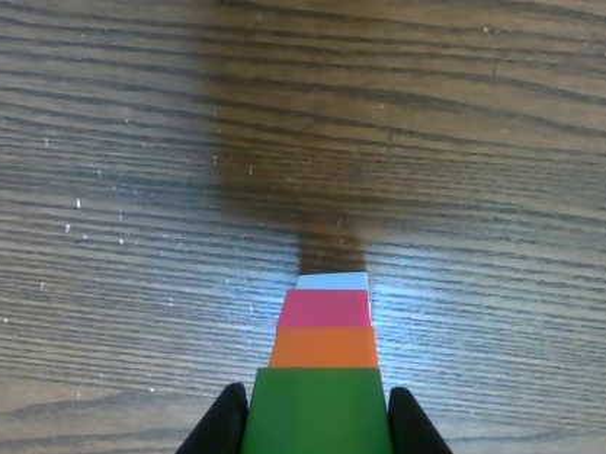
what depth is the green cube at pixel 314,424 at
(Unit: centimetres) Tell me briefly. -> 8.2 centimetres or so.
